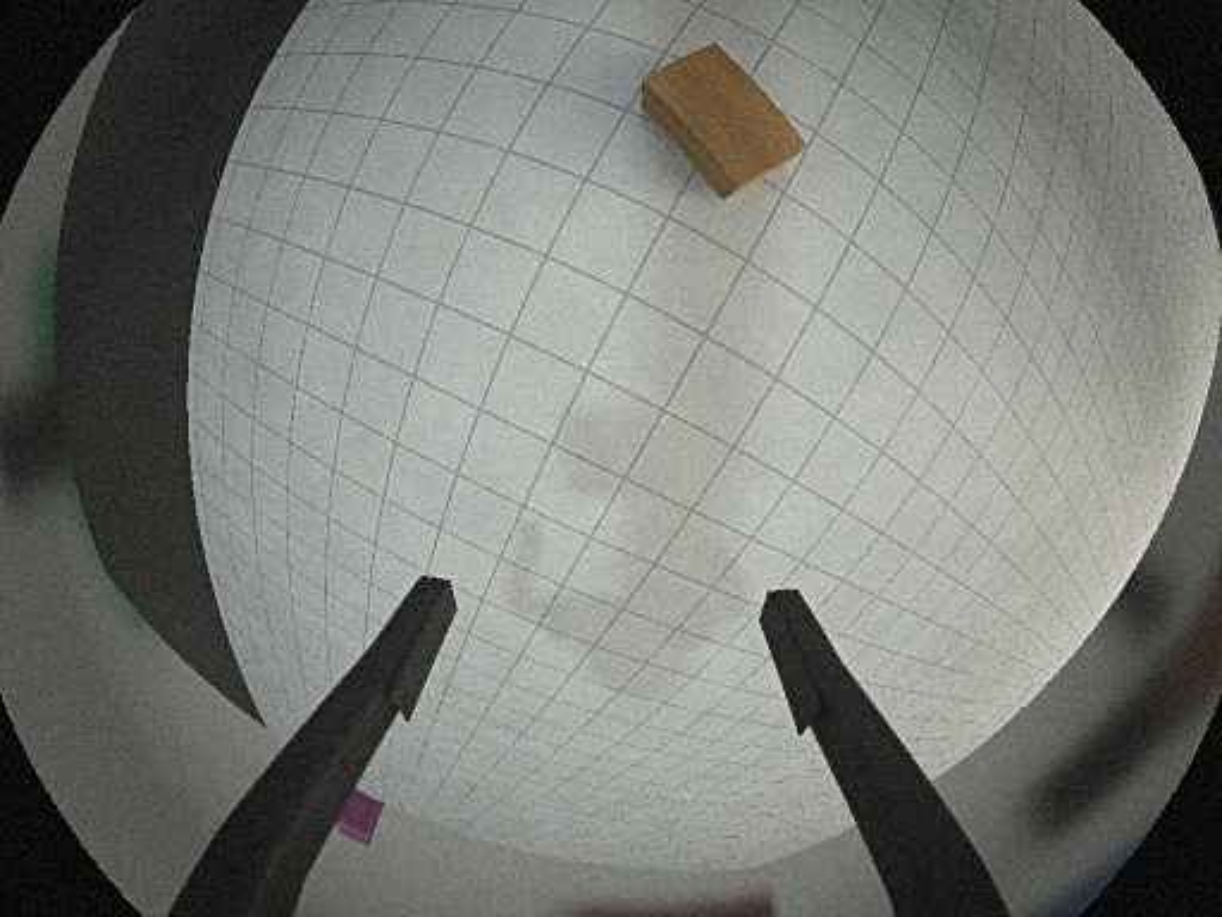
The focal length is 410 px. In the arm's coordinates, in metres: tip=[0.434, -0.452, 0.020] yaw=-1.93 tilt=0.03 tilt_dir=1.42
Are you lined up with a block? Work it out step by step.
Block: at (719, 120)
Spot straight below the gripper: (619, 456)
Error right in the picture ≈ 0.032 m
Error up in the picture ≈ 0.139 m
Picture right, in the arm's axes = (cos(yaw), sin(yaw)) = (cos(-1.93), sin(-1.93)) = (-0.352, -0.936)
Picture up, in the arm's axes = (-sin(yaw), cos(yaw)) = (0.936, -0.352)
Move = error right × picture right + error up × picture up = 0.032 × (-0.352, -0.936) + 0.139 × (0.936, -0.352) = (0.119, -0.079) m
Target = tip + move = (0.434, -0.452) + (0.119, -0.079) = (0.553, -0.531) m
Distance to move = √(0.119² + (-0.079)²) = 0.143 m
Lined up (within 0.02 m)? 0.143 ≥ 0.02, so no
